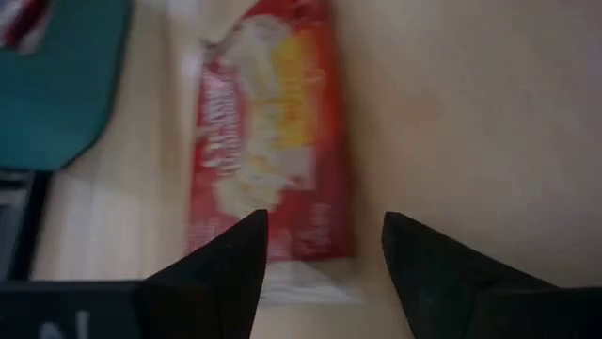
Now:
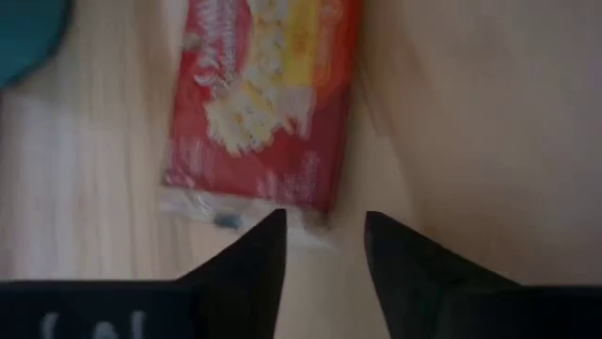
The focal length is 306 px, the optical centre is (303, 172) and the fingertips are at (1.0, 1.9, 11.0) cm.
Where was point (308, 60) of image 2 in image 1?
[302, 123]
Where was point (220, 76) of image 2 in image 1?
[227, 156]
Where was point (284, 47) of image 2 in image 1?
[279, 117]
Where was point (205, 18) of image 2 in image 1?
[210, 113]
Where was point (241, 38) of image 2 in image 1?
[242, 120]
